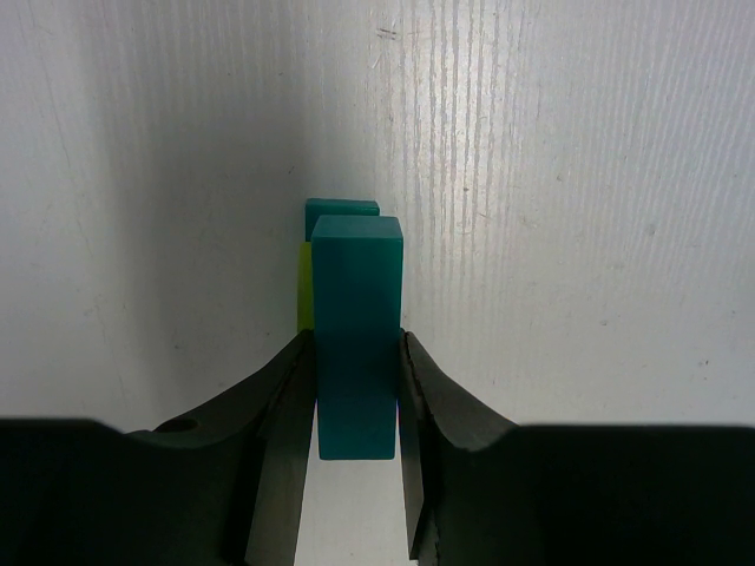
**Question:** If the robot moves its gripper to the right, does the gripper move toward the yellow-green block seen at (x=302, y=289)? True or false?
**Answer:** False.

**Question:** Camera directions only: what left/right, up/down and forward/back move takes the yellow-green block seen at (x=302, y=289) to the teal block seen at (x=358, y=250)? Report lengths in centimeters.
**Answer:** Right: 2.0 centimeters, up: 1.0 centimeters and back: 3.4 centimeters.

